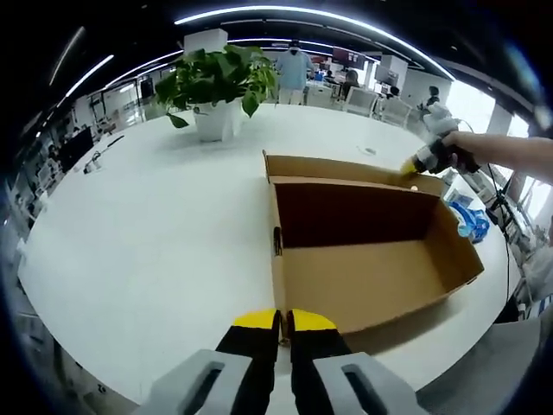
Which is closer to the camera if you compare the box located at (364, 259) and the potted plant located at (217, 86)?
The box.

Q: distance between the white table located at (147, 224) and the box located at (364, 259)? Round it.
About 0.36m.

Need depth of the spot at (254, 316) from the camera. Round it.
About 0.09m.

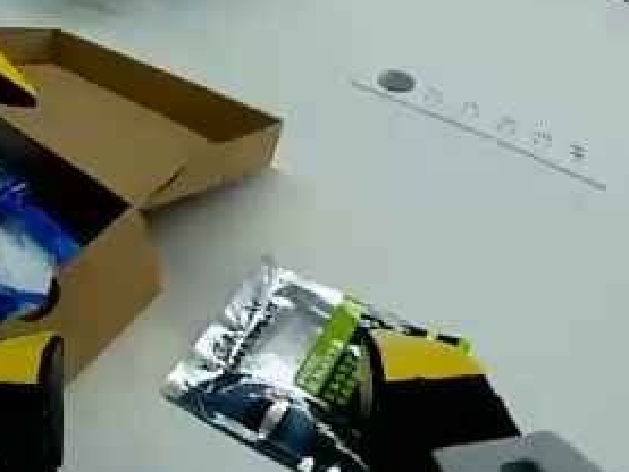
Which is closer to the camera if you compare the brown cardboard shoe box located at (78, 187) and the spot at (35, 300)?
The spot at (35, 300).

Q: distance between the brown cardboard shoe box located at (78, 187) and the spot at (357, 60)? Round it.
About 0.35m.

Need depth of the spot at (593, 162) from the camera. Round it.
About 0.43m.

